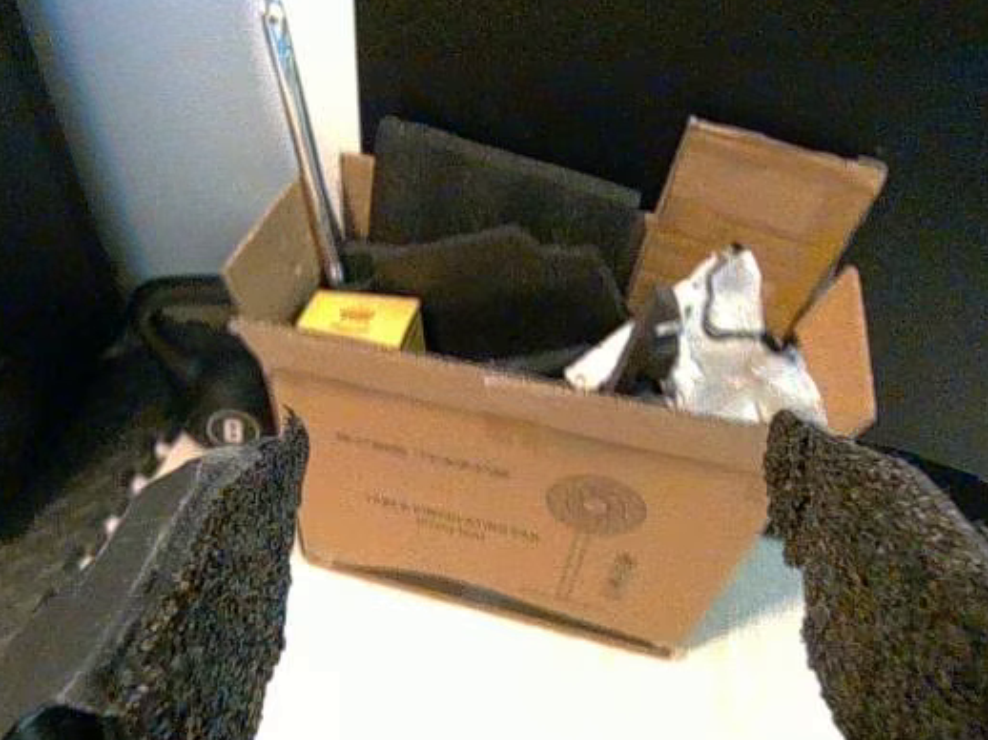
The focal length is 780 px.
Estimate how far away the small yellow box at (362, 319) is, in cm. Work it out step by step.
Actual size ≈ 10.1 cm
Edges: (300, 314), (420, 325)
Size in the image = sqrt((420 - 300)^2 + (325 - 314)^2) = 121 px
Depth = focal length * actual size / size in the image = 780 * 10.1 / 121 = 65.1 cm
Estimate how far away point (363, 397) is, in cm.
60.4
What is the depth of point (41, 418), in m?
0.862
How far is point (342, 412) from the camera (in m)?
0.631
